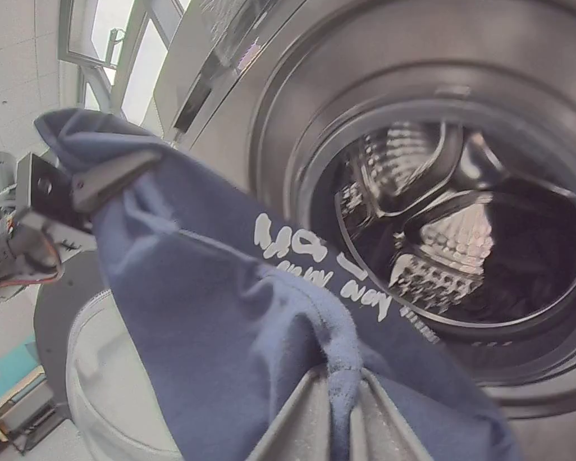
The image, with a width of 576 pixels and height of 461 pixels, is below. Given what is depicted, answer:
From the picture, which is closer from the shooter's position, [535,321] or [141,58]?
[535,321]

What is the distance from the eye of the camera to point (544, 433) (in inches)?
9.02

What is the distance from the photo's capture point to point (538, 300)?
0.276 m

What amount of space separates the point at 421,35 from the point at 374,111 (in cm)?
6.4

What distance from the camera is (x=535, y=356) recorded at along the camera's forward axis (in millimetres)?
220

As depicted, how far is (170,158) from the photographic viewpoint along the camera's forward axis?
183 mm

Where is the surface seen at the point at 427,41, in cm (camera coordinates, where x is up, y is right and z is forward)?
(11.9, 8.5, 14.8)

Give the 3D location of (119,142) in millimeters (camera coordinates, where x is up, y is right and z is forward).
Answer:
(57, -114, 180)

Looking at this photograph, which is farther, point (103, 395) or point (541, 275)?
point (103, 395)

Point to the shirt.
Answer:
(264, 312)

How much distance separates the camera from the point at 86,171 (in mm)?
186

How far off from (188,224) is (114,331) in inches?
11.67

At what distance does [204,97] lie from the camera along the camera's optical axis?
31.4cm

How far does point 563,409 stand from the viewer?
198 millimetres

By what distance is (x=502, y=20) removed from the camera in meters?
0.110

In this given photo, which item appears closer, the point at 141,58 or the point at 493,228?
the point at 493,228

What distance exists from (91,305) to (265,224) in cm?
31.9

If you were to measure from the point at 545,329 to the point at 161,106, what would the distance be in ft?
1.870
